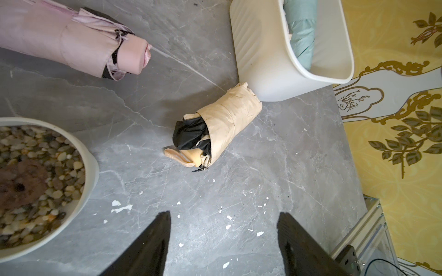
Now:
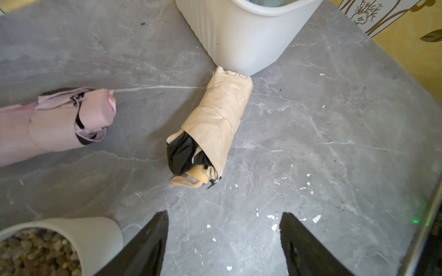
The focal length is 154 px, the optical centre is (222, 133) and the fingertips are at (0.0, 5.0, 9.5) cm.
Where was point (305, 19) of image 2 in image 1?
[316, 88]
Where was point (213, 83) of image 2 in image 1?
[236, 92]
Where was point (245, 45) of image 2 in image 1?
[274, 80]
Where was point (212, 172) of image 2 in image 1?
[207, 160]
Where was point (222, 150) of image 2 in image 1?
[222, 147]
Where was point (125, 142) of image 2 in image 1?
[137, 95]
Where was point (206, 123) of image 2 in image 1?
[221, 120]
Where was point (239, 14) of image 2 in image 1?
[284, 60]
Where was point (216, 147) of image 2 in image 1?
[220, 142]
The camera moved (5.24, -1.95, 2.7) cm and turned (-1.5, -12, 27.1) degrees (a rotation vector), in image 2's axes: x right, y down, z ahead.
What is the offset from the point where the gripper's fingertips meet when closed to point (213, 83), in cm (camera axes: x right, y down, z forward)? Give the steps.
Same point in image 1: (236, 92)
Lens distortion: small
Without the rotation = (236, 92) rotated by (1.5, 12, -27.1) degrees = (246, 77)
Disparity in x = 246 - 213 = 33 px
Pixels from centre = 246 - 222 = 24 px
Depth = (focal length * move right - pixels from centre * move ahead) / disparity = (154 * 5.24 - 24 * 2.7) / 33 = (806.96 - 64.8) / 33 = 742.16 / 33 = 22.5 cm
Right of the camera ~ -1.2 cm
Down from the camera ~ -6.9 cm
Offset = (right, down, depth) - fingertips = (-1.2, -6.9, 22.5) - (0.0, 5.0, 9.5) = (-1.2, -11.9, 13.0) cm
Between the fingers? no
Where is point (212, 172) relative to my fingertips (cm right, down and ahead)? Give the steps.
Same point in image 1: (207, 160)
Lens distortion: small
Without the rotation = (207, 160) rotated by (1.5, 12, -27.1) degrees = (251, 153)
Disparity in x = 251 - 212 = 39 px
Pixels from centre = 251 - 222 = 29 px
Depth = (focal length * move right - pixels from centre * move ahead) / disparity = (154 * 5.24 - 29 * 2.7) / 39 = (806.96 - 78.3) / 39 = 728.66 / 39 = 18.7 cm
Right of the camera ~ -1.1 cm
Down from the camera ~ 4.4 cm
Offset = (right, down, depth) - fingertips = (-1.1, 4.4, 18.7) - (0.0, 5.0, 9.5) = (-1.1, -0.6, 9.2) cm
Between the fingers? no
